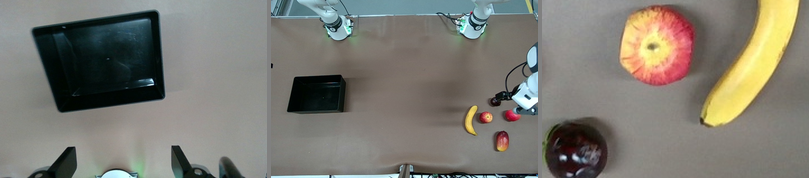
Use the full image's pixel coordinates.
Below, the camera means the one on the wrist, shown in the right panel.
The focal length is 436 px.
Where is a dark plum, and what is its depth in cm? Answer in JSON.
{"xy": [577, 153], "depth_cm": 40.4}
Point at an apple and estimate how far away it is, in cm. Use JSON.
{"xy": [657, 47], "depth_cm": 36.8}
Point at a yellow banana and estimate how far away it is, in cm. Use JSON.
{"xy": [757, 25], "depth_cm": 38.9}
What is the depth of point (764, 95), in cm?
43.3
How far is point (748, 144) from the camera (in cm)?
44.3
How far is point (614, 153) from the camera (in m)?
0.46
